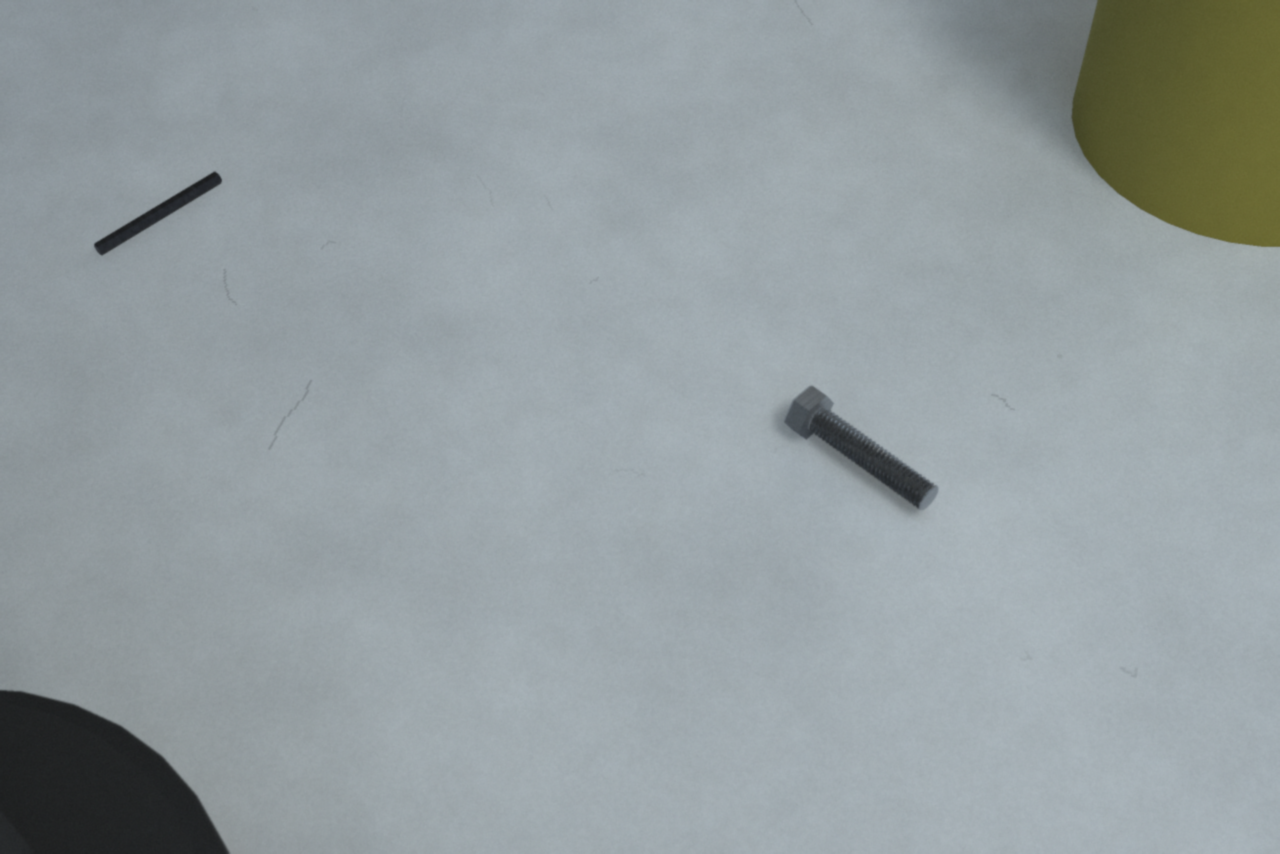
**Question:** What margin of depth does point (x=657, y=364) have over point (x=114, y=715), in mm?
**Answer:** 49mm

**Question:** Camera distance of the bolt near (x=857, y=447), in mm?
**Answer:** 303mm

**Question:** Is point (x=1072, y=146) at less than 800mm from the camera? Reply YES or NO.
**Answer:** YES

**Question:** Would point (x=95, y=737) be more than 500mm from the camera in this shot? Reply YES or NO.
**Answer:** NO

